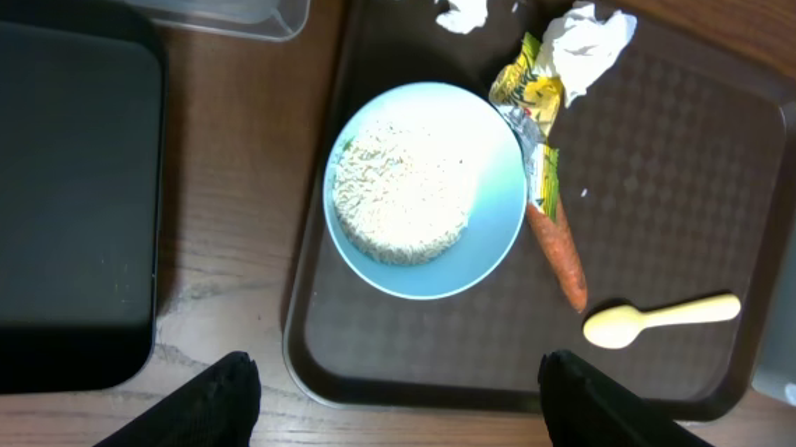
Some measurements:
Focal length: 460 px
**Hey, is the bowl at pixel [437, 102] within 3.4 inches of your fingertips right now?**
no

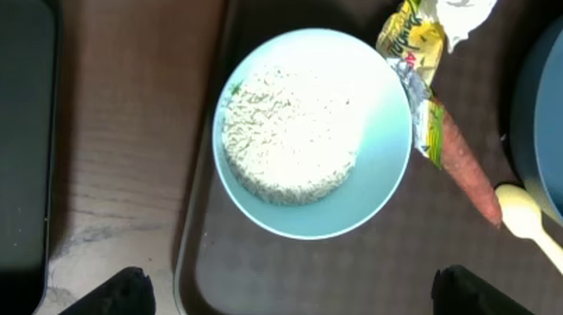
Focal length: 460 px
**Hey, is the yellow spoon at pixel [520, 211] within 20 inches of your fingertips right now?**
yes

